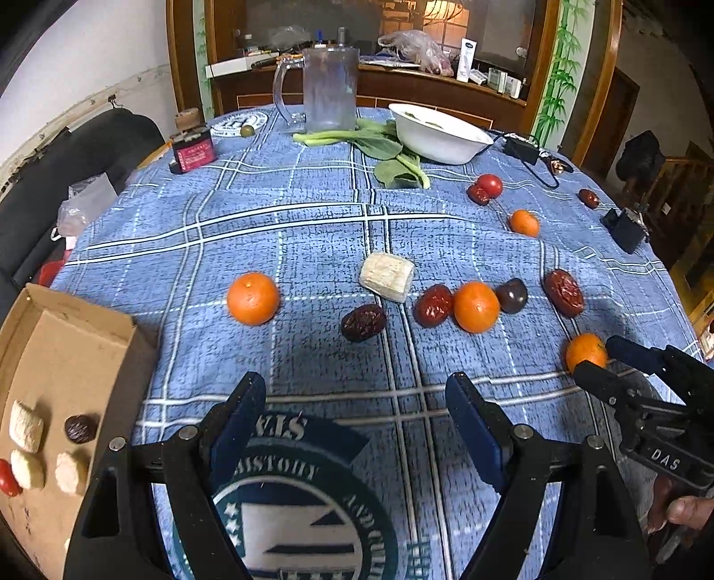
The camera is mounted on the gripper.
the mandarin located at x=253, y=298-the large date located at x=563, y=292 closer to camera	the mandarin
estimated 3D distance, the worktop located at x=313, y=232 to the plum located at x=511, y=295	6.2 inches
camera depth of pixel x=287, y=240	8.4 inches
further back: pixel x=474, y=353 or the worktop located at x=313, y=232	the worktop located at x=313, y=232
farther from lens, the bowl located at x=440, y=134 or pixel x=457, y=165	pixel x=457, y=165
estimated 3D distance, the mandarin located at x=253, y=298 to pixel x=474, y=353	5.5 inches
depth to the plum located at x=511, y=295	6.8 inches
